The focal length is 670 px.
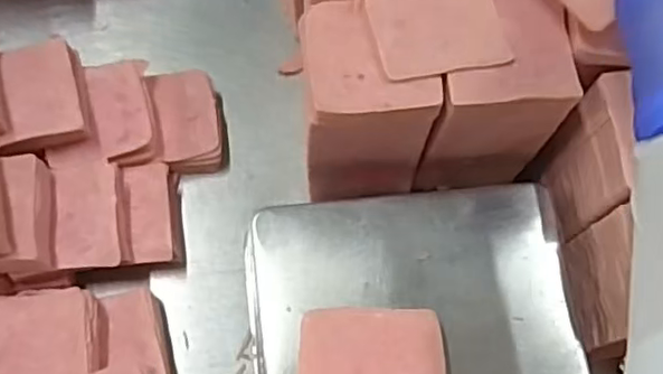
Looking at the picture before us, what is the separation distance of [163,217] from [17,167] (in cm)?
12.2

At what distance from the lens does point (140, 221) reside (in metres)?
0.58

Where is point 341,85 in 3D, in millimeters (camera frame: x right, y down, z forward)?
(7, -67, 457)

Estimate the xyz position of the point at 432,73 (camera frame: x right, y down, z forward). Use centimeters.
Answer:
(6.8, -7.6, 46.4)

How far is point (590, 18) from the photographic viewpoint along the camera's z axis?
45.2cm

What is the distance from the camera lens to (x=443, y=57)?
468mm

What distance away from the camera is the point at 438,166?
1.855ft

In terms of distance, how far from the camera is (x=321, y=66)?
46.4 centimetres

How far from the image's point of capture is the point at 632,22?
374 mm

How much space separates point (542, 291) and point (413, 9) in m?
0.22

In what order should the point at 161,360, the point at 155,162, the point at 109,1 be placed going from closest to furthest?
the point at 161,360 < the point at 155,162 < the point at 109,1

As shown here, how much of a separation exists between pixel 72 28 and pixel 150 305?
30.3 cm

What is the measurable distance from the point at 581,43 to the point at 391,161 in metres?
0.16

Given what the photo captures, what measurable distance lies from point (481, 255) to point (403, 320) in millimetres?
86

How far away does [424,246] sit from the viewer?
483 mm

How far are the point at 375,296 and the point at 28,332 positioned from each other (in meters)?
0.28

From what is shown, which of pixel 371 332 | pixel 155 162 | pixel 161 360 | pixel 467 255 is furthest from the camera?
pixel 155 162

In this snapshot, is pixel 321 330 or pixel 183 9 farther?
pixel 183 9

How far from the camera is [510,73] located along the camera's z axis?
466 mm

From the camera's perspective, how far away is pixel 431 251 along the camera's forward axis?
0.48 m

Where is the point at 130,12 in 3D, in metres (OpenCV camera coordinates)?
(-0.206, -0.176, 0.705)

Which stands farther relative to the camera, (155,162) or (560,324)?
(155,162)

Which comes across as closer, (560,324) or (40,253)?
(560,324)
